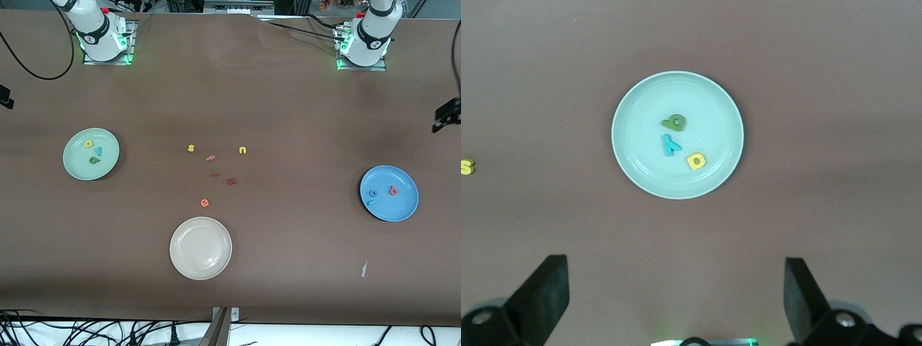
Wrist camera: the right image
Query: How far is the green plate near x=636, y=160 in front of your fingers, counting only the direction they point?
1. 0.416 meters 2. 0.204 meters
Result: 1
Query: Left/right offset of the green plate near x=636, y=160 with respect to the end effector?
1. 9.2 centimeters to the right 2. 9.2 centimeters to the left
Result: 2
